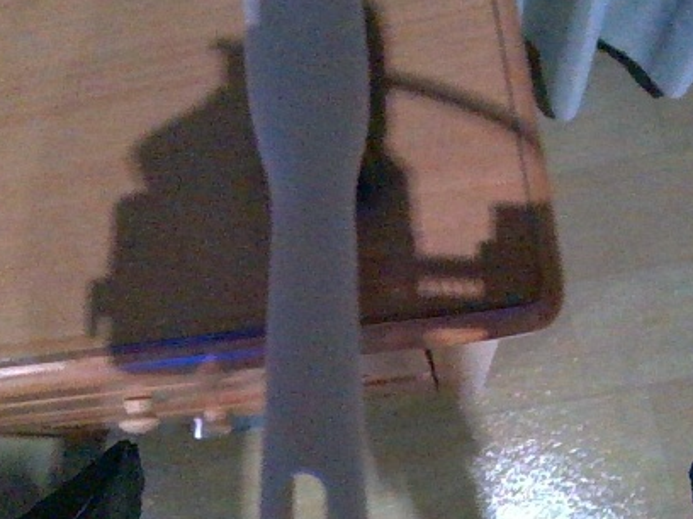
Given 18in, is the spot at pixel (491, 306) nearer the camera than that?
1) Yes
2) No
1
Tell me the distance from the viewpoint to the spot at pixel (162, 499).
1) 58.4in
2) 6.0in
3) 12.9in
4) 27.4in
4
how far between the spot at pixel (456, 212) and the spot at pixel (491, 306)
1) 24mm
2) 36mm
2
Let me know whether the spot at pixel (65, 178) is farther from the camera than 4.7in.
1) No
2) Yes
2
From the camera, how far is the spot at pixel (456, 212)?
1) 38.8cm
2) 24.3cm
2
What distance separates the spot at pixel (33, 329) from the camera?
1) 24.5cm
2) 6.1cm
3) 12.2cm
1
